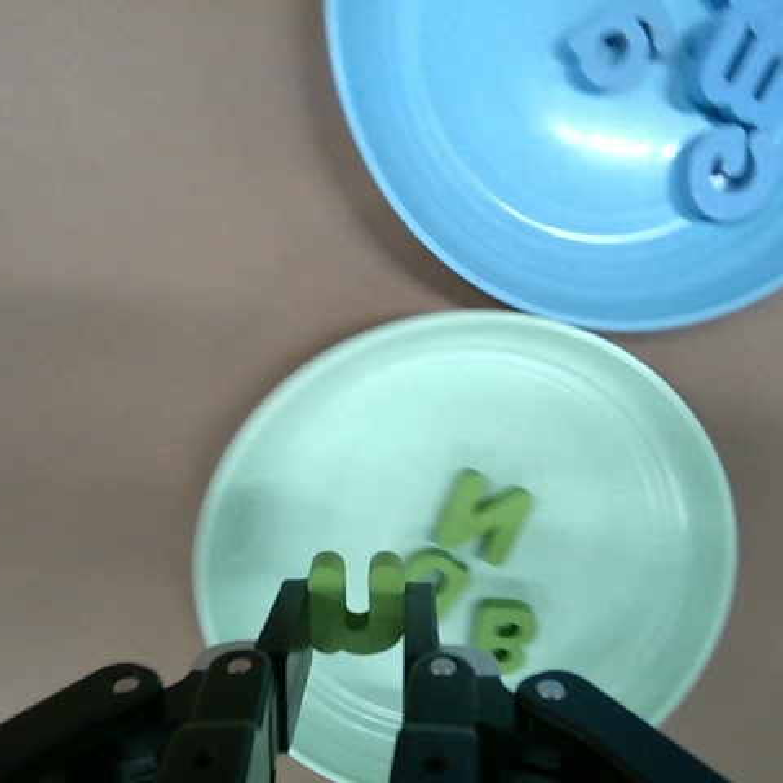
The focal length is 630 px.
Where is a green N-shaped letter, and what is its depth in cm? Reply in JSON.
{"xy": [473, 514], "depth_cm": 24.0}
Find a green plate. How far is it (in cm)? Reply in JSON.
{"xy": [346, 464], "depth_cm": 23.9}
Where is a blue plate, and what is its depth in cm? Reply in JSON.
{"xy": [539, 180], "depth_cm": 22.0}
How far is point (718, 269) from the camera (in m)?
0.222
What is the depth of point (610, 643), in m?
0.260
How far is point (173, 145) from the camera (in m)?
0.216
